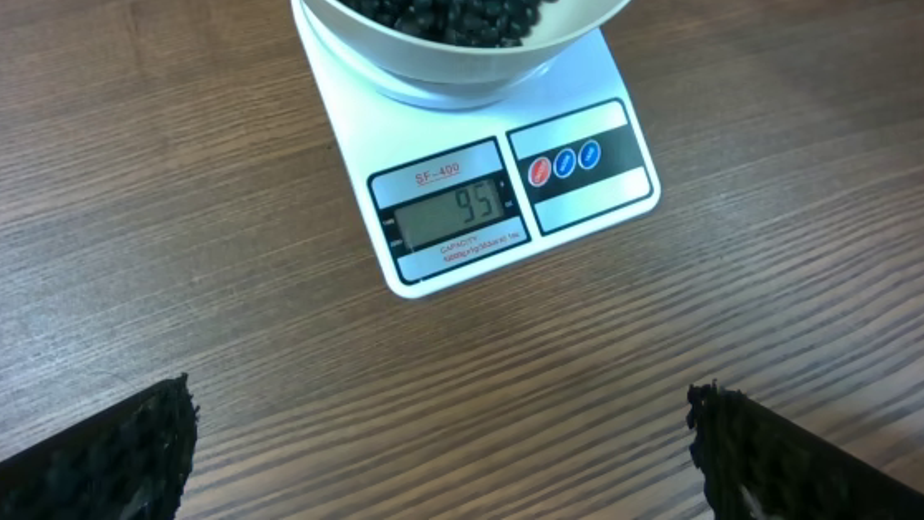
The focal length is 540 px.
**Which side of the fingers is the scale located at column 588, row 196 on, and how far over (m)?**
It's 0.067 metres to the right.

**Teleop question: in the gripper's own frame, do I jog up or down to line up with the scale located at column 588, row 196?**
Shift down.

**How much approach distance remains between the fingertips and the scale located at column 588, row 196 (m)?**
0.183 metres.

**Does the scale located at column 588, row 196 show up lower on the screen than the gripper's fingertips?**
No.

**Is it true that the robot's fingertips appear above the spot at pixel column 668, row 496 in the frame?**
Yes.

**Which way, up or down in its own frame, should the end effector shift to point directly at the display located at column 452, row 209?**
Move the gripper down.

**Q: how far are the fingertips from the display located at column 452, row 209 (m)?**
Close to 0.172 metres.

